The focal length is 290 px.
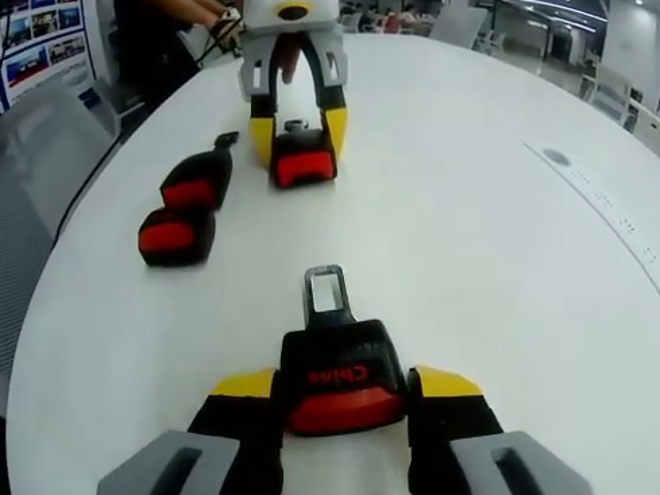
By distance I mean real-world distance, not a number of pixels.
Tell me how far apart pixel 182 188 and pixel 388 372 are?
0.190 meters

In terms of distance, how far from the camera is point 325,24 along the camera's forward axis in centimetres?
18.7

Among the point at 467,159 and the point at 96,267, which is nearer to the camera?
the point at 96,267

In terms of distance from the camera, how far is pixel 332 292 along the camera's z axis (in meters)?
0.150

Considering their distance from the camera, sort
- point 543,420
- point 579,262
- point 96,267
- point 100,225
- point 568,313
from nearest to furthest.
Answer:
point 543,420 → point 568,313 → point 579,262 → point 96,267 → point 100,225

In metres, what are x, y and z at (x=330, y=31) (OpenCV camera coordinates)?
(-0.001, -0.193, 0.201)

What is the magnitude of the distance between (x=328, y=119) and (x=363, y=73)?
39.8 centimetres

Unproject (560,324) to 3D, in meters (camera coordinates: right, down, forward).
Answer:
(0.136, 0.046, 0.123)

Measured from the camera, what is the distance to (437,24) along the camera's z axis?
1175mm

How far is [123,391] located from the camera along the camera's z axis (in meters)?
0.111

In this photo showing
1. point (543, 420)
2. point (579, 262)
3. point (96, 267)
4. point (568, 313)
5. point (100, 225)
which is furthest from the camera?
point (100, 225)

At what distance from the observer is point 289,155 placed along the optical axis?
0.209 metres

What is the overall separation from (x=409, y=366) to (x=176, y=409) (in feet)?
0.381

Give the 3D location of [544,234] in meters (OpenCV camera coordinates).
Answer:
(0.165, -0.010, 0.175)

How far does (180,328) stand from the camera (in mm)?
141

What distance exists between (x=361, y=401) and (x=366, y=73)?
0.611 metres

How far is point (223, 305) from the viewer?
0.152m

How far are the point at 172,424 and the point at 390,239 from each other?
16.6 cm

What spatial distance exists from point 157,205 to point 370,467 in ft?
0.854

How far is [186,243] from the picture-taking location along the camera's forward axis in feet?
0.538

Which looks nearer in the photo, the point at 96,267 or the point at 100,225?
the point at 96,267

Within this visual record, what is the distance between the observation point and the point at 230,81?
58.6 centimetres

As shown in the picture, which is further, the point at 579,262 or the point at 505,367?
the point at 579,262
